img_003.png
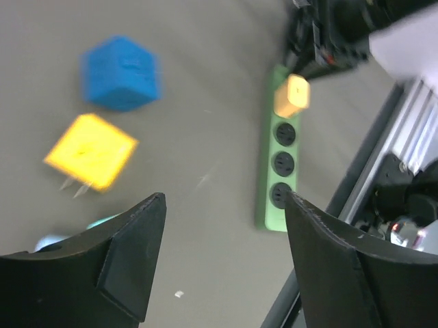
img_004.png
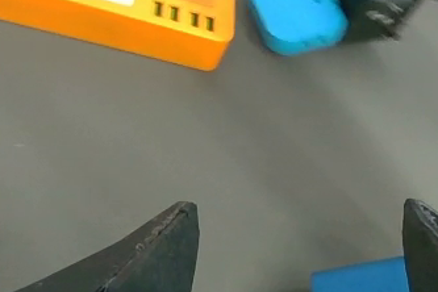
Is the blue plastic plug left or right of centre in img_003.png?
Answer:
left
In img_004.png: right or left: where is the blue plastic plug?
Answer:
right
